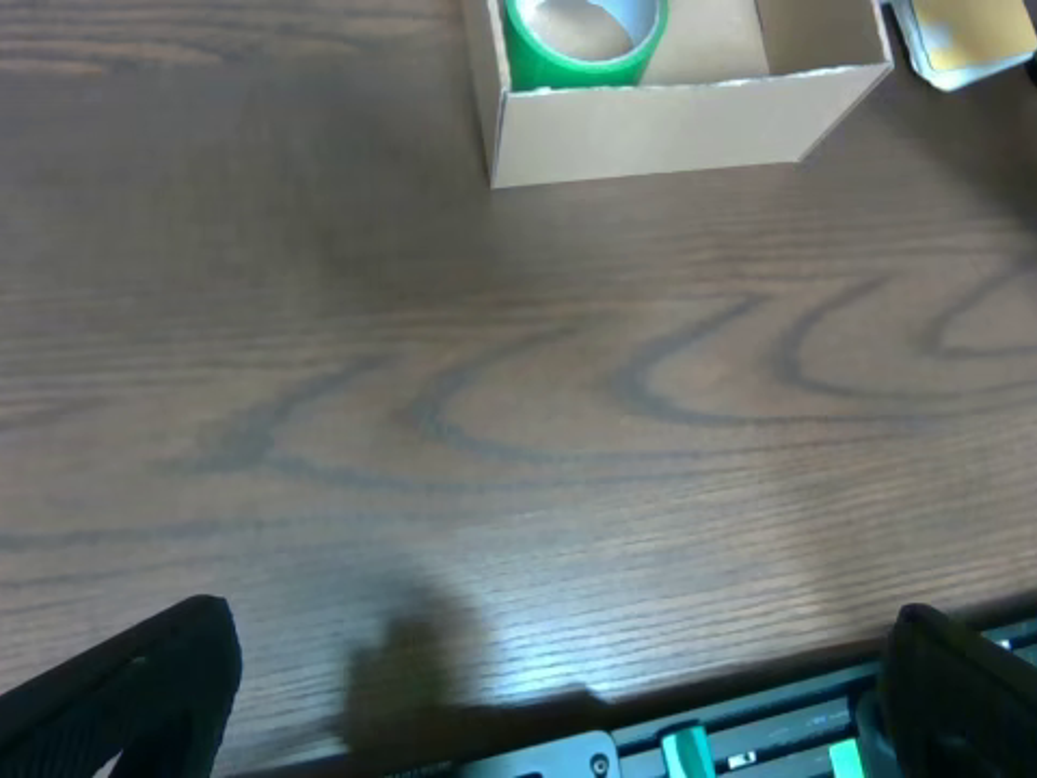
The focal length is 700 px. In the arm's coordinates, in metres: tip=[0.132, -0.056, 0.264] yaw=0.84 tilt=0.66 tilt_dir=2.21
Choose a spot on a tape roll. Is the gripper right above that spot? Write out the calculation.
Tape roll: pixel (543, 65)
Going straight down, the gripper lands at: (472, 551)
Gap right in the image ≈ 0.025 m
Gap up in the image ≈ 0.243 m
Image right, in the arm's axes = (cos(yaw), sin(yaw)) = (cos(0.84), sin(0.84)) = (0.667, 0.745)
Image up, in the arm's axes = (-sin(yaw), cos(yaw)) = (-0.745, 0.667)
Move = gap right × image right + gap up × image up = 0.025 × (0.667, 0.745) + 0.243 × (-0.745, 0.667) = (-0.164, 0.181) m
Target = tip + move = (0.132, -0.056) + (-0.164, 0.181) = (-0.032, 0.125) m
Distance to move = √((-0.164)² + 0.181²) = 0.244 m
Lined up (within 0.02 m)? 0.244 ≥ 0.02, so no
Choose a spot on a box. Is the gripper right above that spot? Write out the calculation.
Box: pixel (703, 94)
Going straight down, the gripper lands at: (472, 551)
Gap right in the image ≈ 0.095 m
Gap up in the image ≈ 0.210 m
Image right, in the arm's axes = (cos(yaw), sin(yaw)) = (cos(0.84), sin(0.84)) = (0.667, 0.745)
Image up, in the arm's axes = (-sin(yaw), cos(yaw)) = (-0.745, 0.667)
Move = gap right × image right + gap up × image up = 0.095 × (0.667, 0.745) + 0.210 × (-0.745, 0.667) = (-0.093, 0.211) m
Target = tip + move = (0.132, -0.056) + (-0.093, 0.211) = (0.039, 0.155) m
Distance to move = √((-0.093)² + 0.211²) = 0.231 m
Lined up (within 0.02 m)? 0.231 ≥ 0.02, so no
